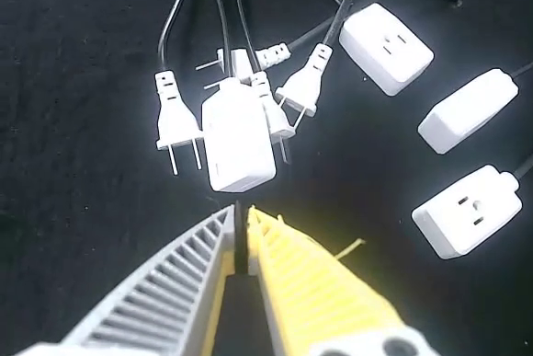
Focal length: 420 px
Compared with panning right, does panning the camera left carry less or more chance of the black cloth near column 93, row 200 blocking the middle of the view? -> more
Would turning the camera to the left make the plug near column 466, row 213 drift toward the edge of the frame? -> yes
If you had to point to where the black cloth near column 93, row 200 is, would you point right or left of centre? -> left
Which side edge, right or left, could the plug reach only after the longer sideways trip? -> left
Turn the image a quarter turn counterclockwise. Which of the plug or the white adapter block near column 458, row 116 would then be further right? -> the plug
